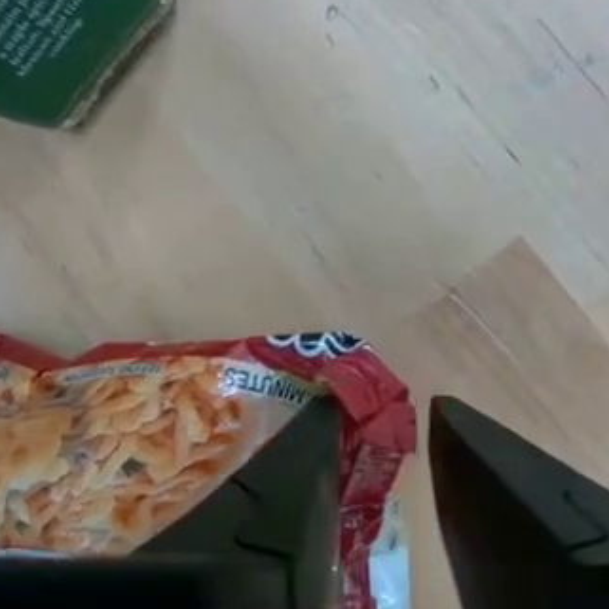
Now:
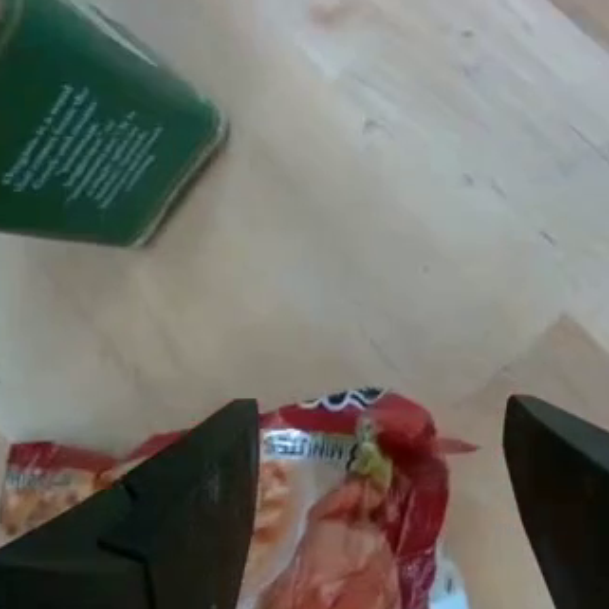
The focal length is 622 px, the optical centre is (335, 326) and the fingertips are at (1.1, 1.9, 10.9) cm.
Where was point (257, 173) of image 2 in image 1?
[203, 58]
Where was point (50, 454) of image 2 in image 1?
out of view
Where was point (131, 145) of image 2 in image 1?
[53, 1]
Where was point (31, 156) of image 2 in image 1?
out of view
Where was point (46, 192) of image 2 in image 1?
out of view
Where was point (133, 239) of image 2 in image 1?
[61, 120]
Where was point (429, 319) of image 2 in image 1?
[378, 233]
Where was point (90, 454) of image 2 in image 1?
[32, 350]
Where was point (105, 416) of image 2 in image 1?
[29, 312]
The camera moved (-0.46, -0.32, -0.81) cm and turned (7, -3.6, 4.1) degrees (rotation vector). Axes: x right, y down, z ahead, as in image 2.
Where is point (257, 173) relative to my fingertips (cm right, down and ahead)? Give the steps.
Same point in image 1: (203, 58)
Lens distortion: small
Without the rotation = (203, 58) rotated by (-7, 3.6, -4.1) degrees = (233, 155)
Disparity in x = 233 - 257 = -24 px
Pixels from centre = 233 - 335 = -102 px
Depth = (focal length × move right - pixels from centre × move ahead) / disparity = (622 × (-0.46) - (-102) × (-0.81)) / (-24) = (-286.12 - 82.62) / (-24) = -368.74 / (-24) = 15.4 cm
Right of the camera = (x - centre x) × depth / focal length = (257 - 335) × 15.4 / 622 = -1.9 cm
Down from the camera = (y - centre y) × depth / focal length = (173 - 326) × 15.4 / 622 = -3.8 cm
Offset = (right, down, depth) - fingertips = (-1.9, -3.8, 15.4) - (1.1, 1.9, 10.9) = (-3.0, -5.7, 4.5) cm
Would the fingertips close on that exact spot? no
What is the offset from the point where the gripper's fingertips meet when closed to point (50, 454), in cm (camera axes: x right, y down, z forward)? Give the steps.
Same point in image 1: out of view, so can't triangulate
Depth ≈ 16.7 cm
Right of the camera = (x - centre x) × depth / focal length = (50 - 335) × 16.7 / 622 = -7.7 cm
Down from the camera = (y - centre y) × depth / focal length = (454 - 326) × 16.7 / 622 = 3.4 cm
Offset = (right, down, depth) - fingertips = (-7.7, 3.4, 16.7) - (1.1, 1.9, 10.9) = (-8.8, 1.5, 5.8) cm
Would the fingertips close on that exact spot? no
